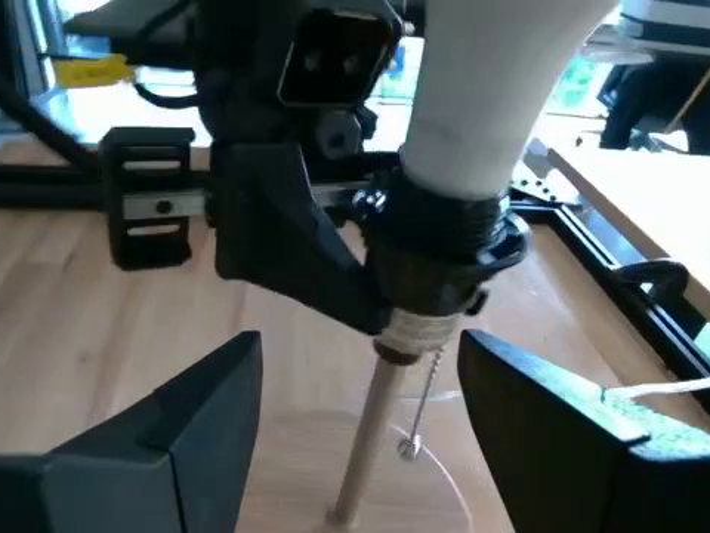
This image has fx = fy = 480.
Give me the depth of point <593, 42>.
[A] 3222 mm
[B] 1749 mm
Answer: [B]
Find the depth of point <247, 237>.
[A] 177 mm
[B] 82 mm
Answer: [A]
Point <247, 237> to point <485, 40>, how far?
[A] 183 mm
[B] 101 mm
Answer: [B]
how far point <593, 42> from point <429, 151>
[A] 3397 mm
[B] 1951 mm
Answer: [B]
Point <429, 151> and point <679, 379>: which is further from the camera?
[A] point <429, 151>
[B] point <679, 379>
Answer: [B]
